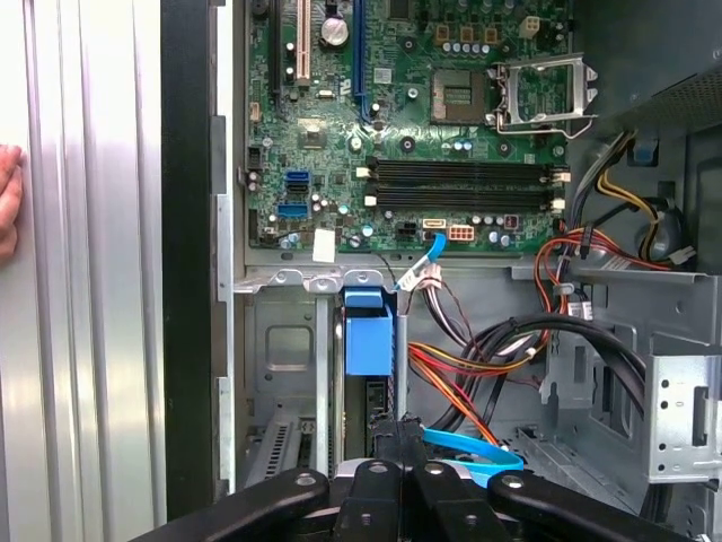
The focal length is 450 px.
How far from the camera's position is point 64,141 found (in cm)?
33.9

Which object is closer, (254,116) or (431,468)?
(431,468)

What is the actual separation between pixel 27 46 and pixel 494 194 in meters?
0.371

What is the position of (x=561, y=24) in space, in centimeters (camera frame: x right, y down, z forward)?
(15.4, -19.4, 34.0)

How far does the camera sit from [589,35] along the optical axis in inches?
12.95

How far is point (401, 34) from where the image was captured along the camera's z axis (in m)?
0.335

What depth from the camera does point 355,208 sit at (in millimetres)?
337

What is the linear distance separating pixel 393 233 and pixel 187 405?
0.670 feet

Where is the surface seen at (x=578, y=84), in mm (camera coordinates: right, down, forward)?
(159, -140, 323)

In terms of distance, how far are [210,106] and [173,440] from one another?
135 mm

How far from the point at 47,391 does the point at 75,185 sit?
0.531ft

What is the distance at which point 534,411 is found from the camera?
368mm

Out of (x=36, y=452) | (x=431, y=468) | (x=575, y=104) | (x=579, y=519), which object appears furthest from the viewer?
(x=36, y=452)

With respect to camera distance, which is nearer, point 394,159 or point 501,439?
point 394,159

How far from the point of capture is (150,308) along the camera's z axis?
34.8 cm

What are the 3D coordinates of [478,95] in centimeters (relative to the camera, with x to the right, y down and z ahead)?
(9.0, -13.8, 33.9)

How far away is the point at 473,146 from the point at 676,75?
132mm

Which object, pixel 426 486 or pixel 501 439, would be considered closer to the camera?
pixel 426 486

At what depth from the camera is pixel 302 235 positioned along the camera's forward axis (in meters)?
0.333

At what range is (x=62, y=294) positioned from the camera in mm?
344

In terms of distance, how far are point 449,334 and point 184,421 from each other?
0.202 metres

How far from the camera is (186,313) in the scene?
17.8 centimetres

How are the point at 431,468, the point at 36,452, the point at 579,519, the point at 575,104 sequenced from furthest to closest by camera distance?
the point at 36,452 → the point at 575,104 → the point at 431,468 → the point at 579,519
